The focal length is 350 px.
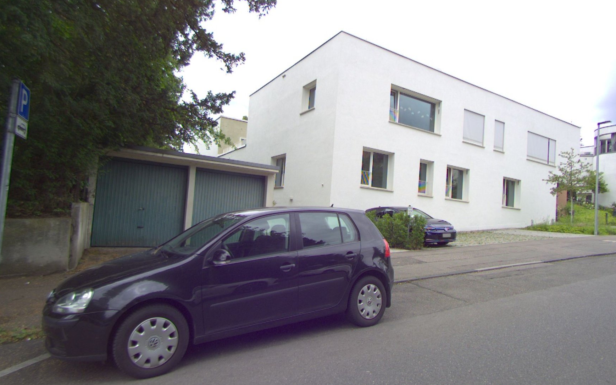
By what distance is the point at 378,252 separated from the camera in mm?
4846

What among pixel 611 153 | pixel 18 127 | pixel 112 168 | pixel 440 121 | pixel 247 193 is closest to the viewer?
pixel 18 127

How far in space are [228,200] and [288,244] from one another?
750 centimetres

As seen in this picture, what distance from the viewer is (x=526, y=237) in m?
14.8

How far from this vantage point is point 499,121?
23.0 meters

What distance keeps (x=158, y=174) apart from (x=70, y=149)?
3.09 meters

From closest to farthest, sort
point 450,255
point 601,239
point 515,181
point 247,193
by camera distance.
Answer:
point 450,255, point 247,193, point 601,239, point 515,181

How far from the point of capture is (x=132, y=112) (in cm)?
722

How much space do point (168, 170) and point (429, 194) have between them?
14132 millimetres

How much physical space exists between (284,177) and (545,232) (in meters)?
13.7

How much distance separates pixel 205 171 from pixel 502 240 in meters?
11.6

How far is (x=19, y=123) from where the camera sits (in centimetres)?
463

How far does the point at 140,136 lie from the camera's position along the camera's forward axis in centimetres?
936

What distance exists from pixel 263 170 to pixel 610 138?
174ft

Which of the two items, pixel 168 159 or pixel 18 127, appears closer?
pixel 18 127

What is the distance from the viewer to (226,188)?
11.1m

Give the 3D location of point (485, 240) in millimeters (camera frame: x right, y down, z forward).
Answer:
(6973, 1815, 13861)

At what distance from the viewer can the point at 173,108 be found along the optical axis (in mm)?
7968

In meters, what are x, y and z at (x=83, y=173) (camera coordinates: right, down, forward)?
(-4.80, -0.38, 7.35)

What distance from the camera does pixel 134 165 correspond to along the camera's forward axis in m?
9.71

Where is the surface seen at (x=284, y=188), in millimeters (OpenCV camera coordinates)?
(-1355, -219, 19676)

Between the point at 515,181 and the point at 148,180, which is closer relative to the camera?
the point at 148,180

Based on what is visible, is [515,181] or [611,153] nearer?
[515,181]
